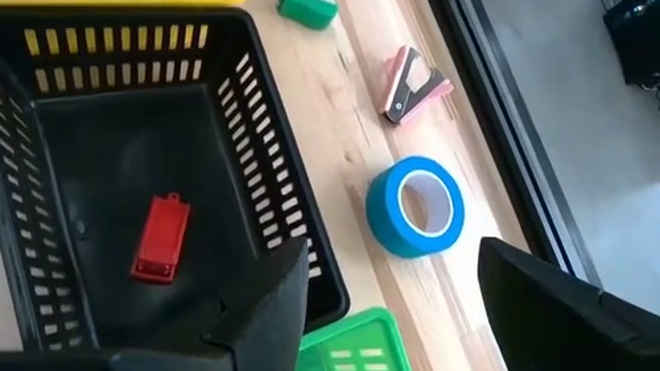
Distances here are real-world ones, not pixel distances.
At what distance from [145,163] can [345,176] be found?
0.376 feet

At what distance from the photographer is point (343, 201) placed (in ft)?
0.870

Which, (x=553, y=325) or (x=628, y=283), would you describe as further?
(x=628, y=283)

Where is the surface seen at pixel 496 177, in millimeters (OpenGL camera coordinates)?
(133, 6, -330)

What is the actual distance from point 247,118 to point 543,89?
2013 mm

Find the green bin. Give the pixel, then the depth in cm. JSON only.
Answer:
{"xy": [351, 359], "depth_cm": 21.2}

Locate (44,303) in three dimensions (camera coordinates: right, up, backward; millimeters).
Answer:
(-100, -41, -155)

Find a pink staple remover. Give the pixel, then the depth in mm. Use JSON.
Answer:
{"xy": [411, 83], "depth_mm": 299}

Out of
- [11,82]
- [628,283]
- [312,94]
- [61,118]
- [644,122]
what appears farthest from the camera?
[644,122]

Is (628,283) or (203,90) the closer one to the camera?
(203,90)

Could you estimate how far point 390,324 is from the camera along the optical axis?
0.621 feet

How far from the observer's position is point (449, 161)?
313 millimetres

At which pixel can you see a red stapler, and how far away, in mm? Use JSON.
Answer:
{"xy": [161, 236], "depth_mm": 193}

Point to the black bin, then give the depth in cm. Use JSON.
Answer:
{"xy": [127, 141], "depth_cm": 21.9}

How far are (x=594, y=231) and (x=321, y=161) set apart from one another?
6.132ft

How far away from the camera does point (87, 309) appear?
0.627 feet

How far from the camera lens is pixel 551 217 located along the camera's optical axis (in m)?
0.314

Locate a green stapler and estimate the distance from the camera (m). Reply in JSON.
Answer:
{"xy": [308, 3], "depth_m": 0.279}

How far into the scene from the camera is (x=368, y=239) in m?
0.265

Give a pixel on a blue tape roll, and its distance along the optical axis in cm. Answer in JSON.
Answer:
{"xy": [417, 205], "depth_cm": 28.8}

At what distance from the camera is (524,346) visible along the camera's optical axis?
8.1 cm

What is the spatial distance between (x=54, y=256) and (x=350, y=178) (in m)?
0.159

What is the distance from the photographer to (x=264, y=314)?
0.071 meters
